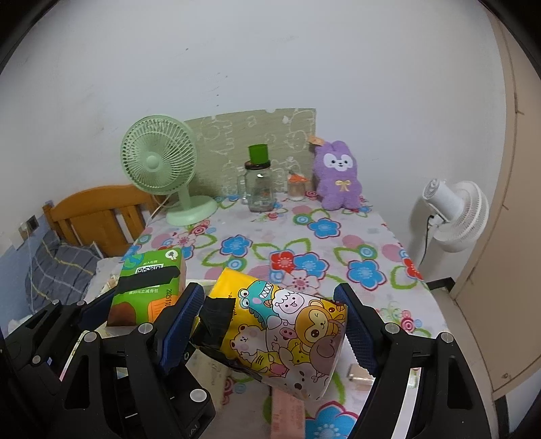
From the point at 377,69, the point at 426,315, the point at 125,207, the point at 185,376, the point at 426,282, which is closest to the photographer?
the point at 185,376

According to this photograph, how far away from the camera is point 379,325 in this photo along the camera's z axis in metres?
0.074

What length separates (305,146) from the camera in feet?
2.054

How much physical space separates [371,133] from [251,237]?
523 mm

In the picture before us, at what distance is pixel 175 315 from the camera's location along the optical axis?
8.1 cm

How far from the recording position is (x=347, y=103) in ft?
1.754

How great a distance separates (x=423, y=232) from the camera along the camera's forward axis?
2.601 feet

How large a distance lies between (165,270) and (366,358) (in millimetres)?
137

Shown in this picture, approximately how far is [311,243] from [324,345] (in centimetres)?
38.5

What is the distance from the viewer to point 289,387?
2.83 inches

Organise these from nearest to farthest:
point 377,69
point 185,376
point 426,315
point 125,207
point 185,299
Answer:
1. point 185,376
2. point 185,299
3. point 426,315
4. point 377,69
5. point 125,207

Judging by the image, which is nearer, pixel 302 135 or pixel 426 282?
pixel 302 135

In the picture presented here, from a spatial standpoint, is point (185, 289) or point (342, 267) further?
point (342, 267)

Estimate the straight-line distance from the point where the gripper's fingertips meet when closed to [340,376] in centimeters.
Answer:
20.0

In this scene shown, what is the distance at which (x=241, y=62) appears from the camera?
47.1 centimetres

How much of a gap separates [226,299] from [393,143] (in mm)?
757

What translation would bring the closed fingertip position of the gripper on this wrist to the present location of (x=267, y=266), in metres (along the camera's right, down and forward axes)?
(-0.004, 0.034, 0.279)

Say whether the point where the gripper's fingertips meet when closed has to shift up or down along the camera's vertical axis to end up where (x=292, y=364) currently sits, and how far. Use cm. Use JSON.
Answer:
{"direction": "down", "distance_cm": 2.1}

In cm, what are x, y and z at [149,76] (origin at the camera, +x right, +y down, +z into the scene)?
(-39.9, -52.0, 46.8)

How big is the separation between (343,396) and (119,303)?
0.265 m

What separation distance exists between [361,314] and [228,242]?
428mm

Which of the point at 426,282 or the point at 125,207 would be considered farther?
the point at 426,282

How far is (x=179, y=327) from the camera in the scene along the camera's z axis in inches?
3.06

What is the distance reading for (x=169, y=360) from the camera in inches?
2.48

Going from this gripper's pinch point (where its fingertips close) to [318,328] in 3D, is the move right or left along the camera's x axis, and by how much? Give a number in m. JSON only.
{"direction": "right", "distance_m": 0.021}

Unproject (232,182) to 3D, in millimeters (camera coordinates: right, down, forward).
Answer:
(-125, -170, 698)

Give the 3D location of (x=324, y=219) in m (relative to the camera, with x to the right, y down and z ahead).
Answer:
(0.148, -0.031, 0.538)
